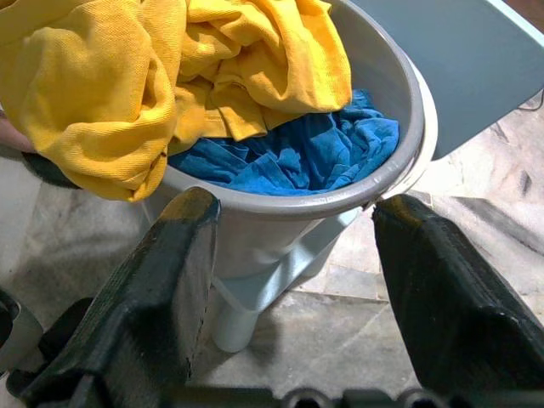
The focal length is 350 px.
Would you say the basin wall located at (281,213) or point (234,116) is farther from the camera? point (234,116)
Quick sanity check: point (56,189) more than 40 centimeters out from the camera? yes
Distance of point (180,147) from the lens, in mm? 280 millimeters
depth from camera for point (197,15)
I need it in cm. 25.1 centimeters
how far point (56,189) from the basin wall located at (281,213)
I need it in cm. 79.1 centimeters
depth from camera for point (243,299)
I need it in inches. 21.3 inches
